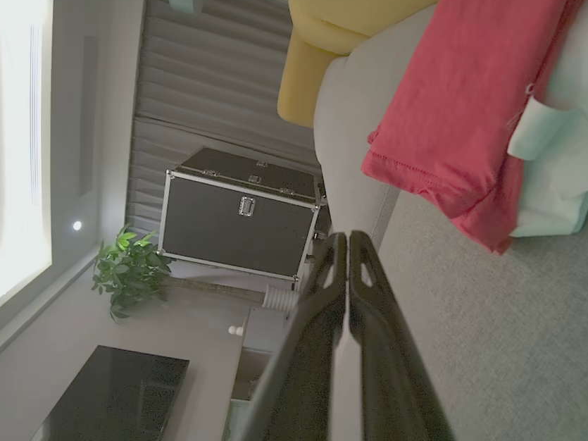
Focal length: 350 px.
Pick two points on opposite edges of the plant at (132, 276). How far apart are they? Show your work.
True size: about 62.5 cm
Opposite edges: (114, 242), (144, 299)
Size in the image = sqrt((144 - 114)^2 + (299 - 242)^2) = 64 px
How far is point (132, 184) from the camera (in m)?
3.681
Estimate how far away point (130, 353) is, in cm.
267.7
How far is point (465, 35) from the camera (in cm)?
19.1
